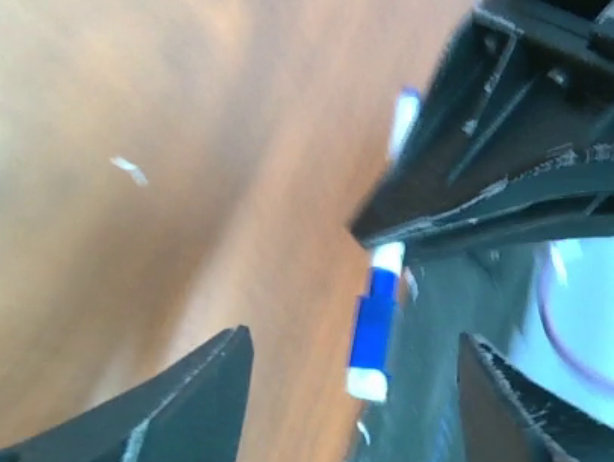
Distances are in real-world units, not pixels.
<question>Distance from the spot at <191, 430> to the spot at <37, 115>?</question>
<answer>15.8 centimetres</answer>
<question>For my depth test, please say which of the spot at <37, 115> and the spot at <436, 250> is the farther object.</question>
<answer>The spot at <37, 115></answer>
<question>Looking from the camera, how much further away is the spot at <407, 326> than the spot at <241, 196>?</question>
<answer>5.6 centimetres</answer>
